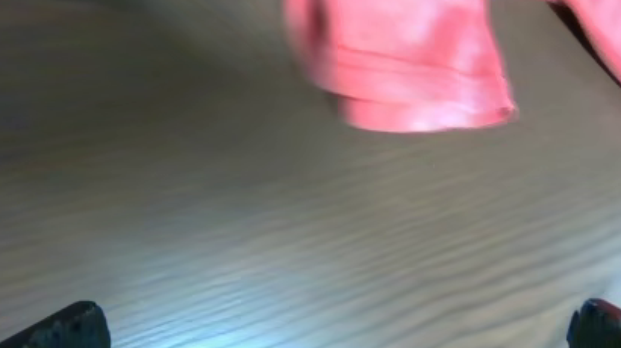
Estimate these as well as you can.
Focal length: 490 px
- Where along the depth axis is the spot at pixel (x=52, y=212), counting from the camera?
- Around 16.9 centimetres.
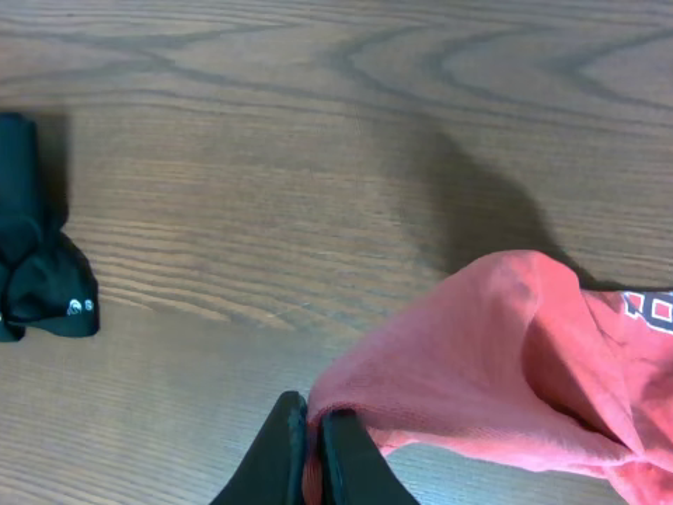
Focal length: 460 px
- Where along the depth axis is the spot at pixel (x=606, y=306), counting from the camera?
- Around 34.5 centimetres.
